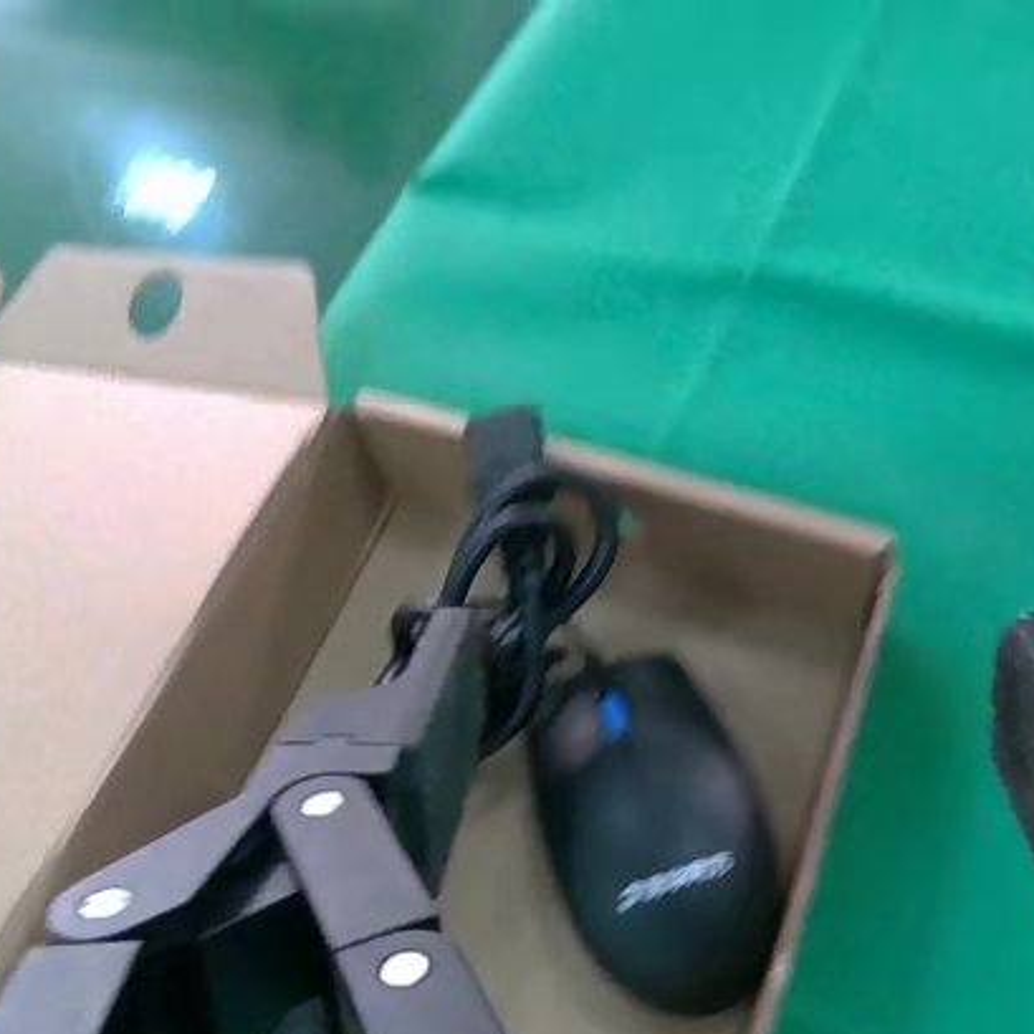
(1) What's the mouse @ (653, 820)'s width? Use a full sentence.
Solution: To grasp the mouse @ (653, 820), the gripper must open about 6.2 cm.
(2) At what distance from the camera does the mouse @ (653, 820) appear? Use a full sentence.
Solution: The mouse @ (653, 820) lies at roughly 29.6 cm from the camera.
